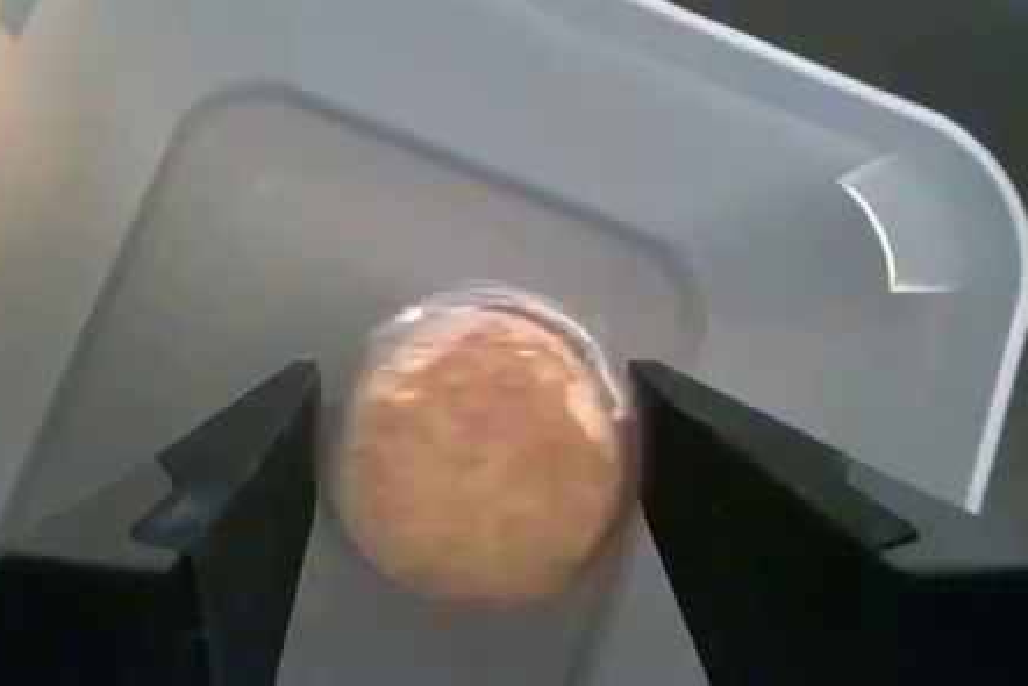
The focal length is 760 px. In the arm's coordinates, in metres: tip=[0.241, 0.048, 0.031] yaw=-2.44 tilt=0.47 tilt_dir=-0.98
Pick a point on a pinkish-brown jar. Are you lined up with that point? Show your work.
Pinkish-brown jar: pixel (482, 447)
Going straight down, the gripper lands at: (484, 398)
Offset right in the picture ≈ -0.004 m
Offset up in the picture ≈ -0.003 m
Picture right, in the arm's axes = (cos(yaw), sin(yaw)) = (cos(-2.44), sin(-2.44)) = (-0.764, -0.645)
Picture up, in the arm's axes = (-sin(yaw), cos(yaw)) = (0.645, -0.764)
Move = offset right * picture right + offset up * picture up = -0.004 * (-0.764, -0.645) + (-0.003) * (0.645, -0.764) = (0.001, 0.005) m
Goal = tip + move = (0.241, 0.048) + (0.001, 0.005) = (0.242, 0.053) m
Length of the move = sqrt(0.001^2 + 0.005^2) = 0.005 m
Lined up (within 0.02 m)? 0.005 < 0.02, so yes
